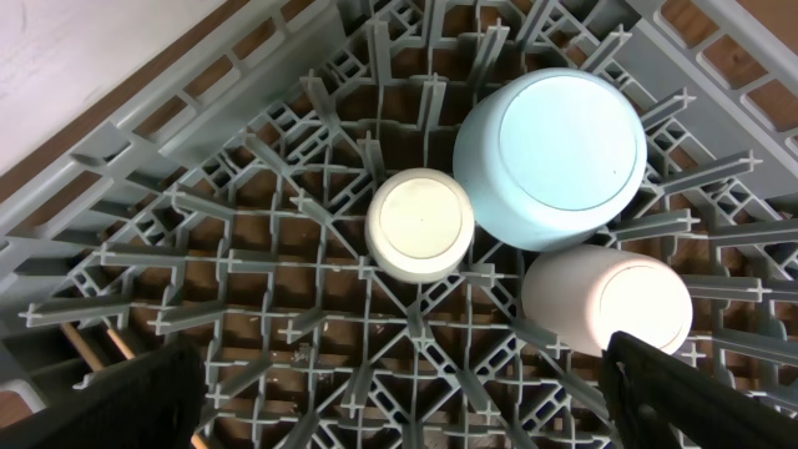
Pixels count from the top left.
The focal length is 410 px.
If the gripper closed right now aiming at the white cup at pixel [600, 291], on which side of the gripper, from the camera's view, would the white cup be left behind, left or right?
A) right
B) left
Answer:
A
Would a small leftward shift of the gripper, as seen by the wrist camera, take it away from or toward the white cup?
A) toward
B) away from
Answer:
B
